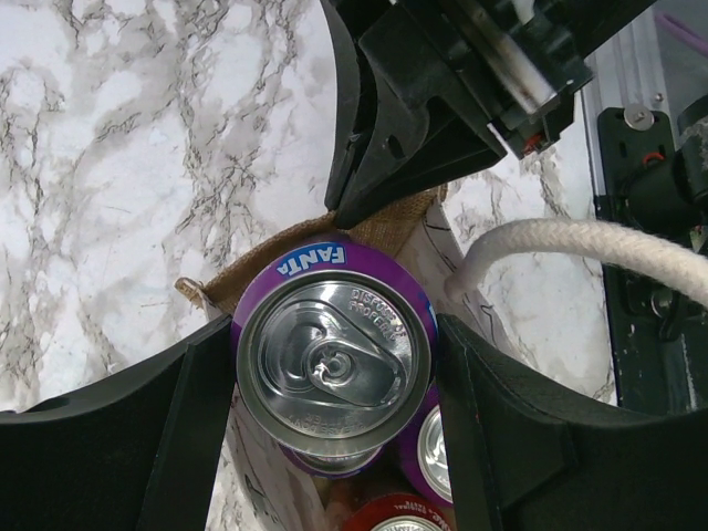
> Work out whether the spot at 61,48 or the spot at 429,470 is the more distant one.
the spot at 61,48
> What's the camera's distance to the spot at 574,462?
approx. 0.053 metres
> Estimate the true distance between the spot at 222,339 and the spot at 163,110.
approx. 0.313 metres
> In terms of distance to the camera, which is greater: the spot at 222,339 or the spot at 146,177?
the spot at 146,177
